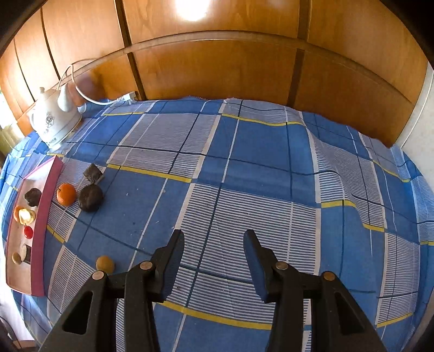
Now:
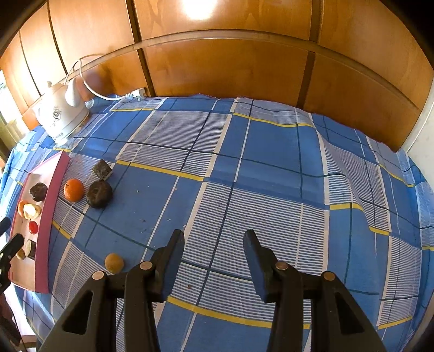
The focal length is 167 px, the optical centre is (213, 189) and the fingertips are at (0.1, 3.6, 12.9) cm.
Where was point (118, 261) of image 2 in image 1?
[109, 263]
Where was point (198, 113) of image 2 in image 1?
[187, 115]
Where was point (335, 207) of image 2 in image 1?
[327, 204]
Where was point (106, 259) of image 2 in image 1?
[97, 262]
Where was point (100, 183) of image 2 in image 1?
[91, 187]
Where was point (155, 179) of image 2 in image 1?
[144, 182]
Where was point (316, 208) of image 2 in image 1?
[306, 207]
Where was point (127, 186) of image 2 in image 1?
[117, 189]
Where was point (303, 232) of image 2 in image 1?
[293, 231]
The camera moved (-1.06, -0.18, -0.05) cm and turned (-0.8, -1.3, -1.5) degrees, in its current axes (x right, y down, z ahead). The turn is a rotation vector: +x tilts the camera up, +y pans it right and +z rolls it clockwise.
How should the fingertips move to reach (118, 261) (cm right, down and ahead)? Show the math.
Same point in image 1: (109, 263)
Lens distortion: too large to triangulate
Estimated depth: about 15.4 cm
Right of the camera: about -10.8 cm
Down from the camera: about 8.2 cm
Offset = (right, down, depth) - fingertips = (-10.8, 8.2, 15.4) - (0.1, 3.6, 12.9) = (-10.9, 4.6, 2.5) cm
Would the fingertips close on that exact spot? no
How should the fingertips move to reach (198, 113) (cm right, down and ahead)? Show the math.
Same point in image 1: (187, 115)
Lens distortion: small
Without the rotation = (187, 115) rotated by (0.8, 1.3, 1.5) degrees = (193, 112)
Shift in x = 193 - 198 = -5 px, too small to triangulate
Estimated depth: about 30.6 cm
Right of the camera: about -3.0 cm
Down from the camera: about -15.1 cm
Offset = (right, down, depth) - fingertips = (-3.0, -15.1, 30.6) - (0.1, 3.6, 12.9) = (-3.1, -18.7, 17.7) cm
Would the fingertips close on that exact spot? no
